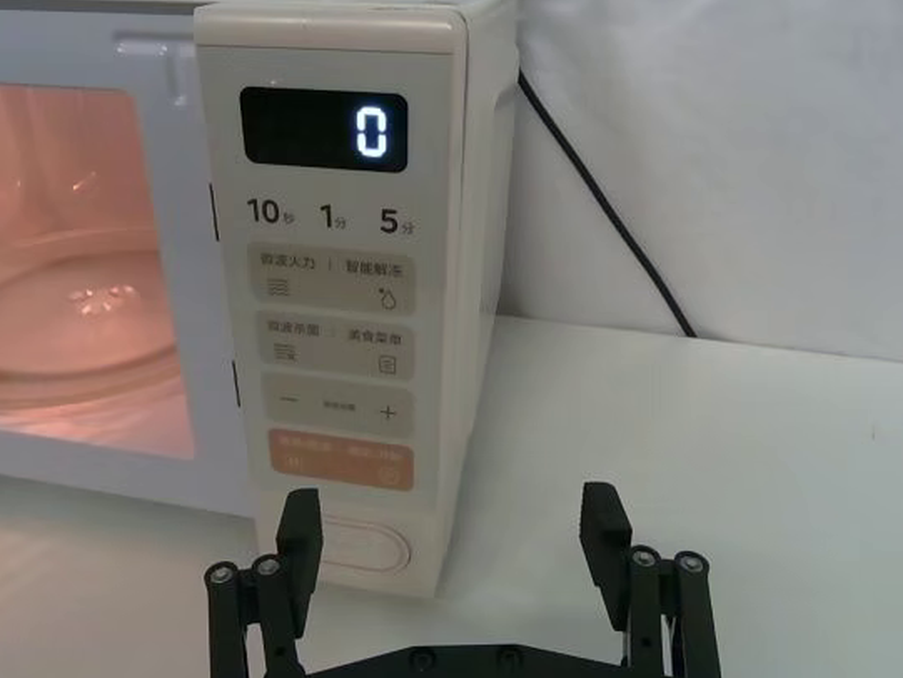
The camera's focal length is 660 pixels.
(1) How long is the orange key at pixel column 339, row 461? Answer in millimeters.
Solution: 58 mm
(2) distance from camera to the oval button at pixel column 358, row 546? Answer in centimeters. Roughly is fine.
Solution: 28 cm
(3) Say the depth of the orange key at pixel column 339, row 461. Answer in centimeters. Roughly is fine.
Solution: 26 cm
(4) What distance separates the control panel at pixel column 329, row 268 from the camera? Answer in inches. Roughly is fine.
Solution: 9 in
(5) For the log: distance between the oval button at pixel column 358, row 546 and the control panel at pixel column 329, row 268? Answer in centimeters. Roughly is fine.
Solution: 13 cm
